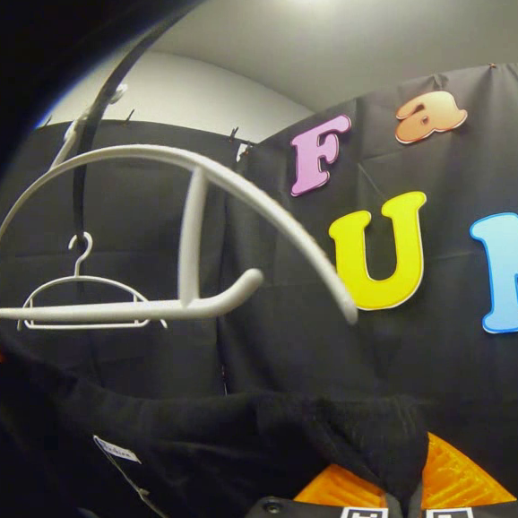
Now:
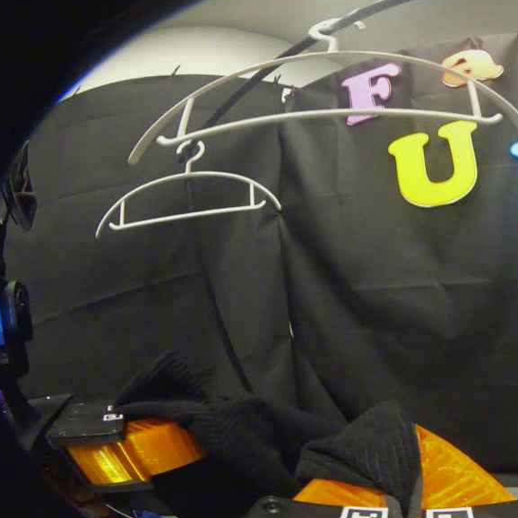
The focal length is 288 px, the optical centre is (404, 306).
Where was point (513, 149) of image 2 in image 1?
[475, 229]
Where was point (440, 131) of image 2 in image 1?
[384, 207]
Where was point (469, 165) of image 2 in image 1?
[415, 255]
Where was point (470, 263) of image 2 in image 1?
[415, 382]
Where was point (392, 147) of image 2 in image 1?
[332, 228]
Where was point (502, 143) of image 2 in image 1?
[460, 222]
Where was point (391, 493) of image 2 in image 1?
on the gripper
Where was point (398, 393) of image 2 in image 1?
hidden
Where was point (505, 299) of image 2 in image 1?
[459, 425]
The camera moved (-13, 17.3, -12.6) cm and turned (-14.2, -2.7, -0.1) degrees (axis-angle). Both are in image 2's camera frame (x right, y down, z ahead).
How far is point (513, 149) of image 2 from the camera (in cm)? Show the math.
In image 1: (475, 229)
Lens distortion: too large to triangulate
Depth ~ 66.2 cm
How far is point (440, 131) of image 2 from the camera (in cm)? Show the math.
In image 1: (384, 207)
Lens distortion: too large to triangulate
Depth ~ 74.7 cm
